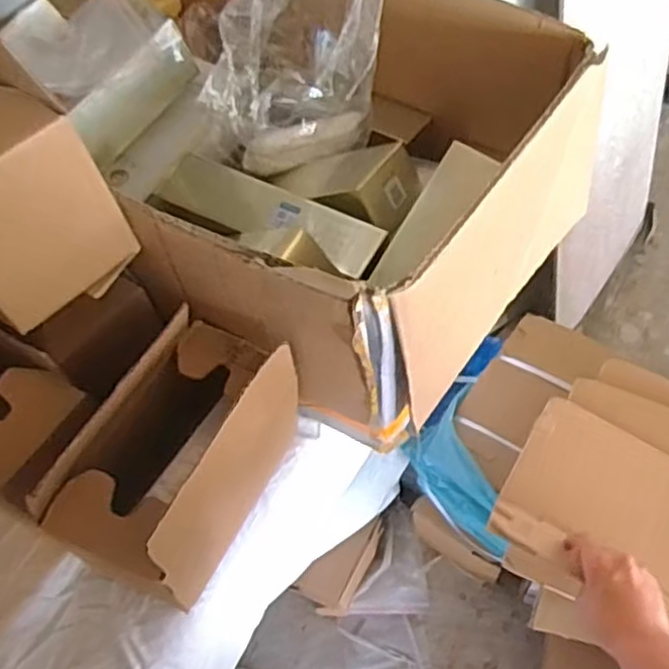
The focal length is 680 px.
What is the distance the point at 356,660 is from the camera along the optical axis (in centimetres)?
105.7

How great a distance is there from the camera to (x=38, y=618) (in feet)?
1.745

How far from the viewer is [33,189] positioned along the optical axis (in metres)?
0.422

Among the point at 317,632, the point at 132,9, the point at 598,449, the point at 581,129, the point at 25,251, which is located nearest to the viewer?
the point at 25,251

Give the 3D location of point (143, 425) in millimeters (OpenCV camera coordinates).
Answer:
(-137, 68, 510)

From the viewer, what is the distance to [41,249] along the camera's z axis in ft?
1.472

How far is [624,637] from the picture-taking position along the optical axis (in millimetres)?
493

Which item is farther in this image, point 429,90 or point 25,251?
point 429,90

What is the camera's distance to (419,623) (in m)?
1.088

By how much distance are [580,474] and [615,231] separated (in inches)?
33.38

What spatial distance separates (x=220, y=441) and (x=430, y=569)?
808mm

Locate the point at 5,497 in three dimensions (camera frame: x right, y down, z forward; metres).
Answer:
(-0.215, 0.110, 0.470)

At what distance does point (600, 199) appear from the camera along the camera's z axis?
1288 mm

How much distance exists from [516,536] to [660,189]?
1318 mm

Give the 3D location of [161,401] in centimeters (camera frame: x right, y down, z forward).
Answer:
(-12.5, 5.1, 51.8)

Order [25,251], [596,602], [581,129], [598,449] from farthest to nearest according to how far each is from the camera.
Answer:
[598,449] > [581,129] > [596,602] > [25,251]

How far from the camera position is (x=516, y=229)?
0.559m

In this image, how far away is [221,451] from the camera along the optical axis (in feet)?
1.470

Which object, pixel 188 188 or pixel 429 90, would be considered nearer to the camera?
pixel 188 188

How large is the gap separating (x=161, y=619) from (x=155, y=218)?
0.302m

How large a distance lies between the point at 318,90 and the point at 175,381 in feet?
0.752

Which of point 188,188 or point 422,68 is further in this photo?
point 422,68

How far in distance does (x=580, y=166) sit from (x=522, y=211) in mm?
114
